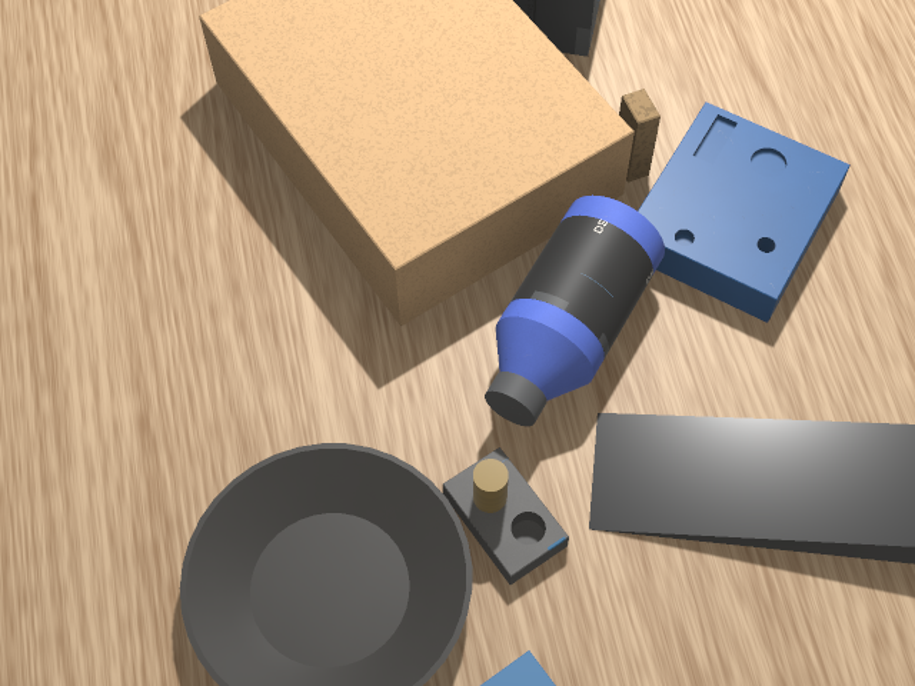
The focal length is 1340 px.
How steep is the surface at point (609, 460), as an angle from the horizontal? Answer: Around 8 degrees.
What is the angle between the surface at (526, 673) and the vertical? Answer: Around 90 degrees.
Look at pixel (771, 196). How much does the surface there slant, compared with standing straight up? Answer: Around 90 degrees.
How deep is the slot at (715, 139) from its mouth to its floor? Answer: Around 0.4 cm.
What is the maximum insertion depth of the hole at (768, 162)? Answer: Around 0.3 cm.
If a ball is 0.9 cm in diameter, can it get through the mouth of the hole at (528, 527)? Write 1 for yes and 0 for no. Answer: 1
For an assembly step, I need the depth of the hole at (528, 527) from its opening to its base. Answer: Around 1.3 cm.
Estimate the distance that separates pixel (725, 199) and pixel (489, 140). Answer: Around 14.0 cm.
